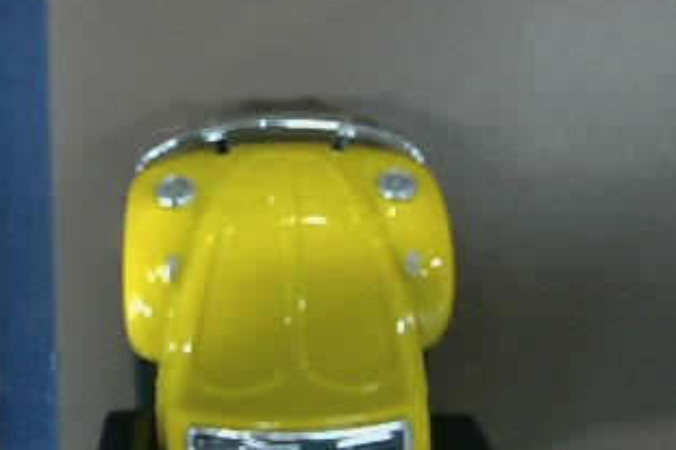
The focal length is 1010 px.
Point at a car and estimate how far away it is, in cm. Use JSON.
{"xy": [288, 259], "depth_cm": 13.7}
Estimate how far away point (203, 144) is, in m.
0.156
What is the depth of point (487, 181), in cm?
16.5
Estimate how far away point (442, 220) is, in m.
0.145
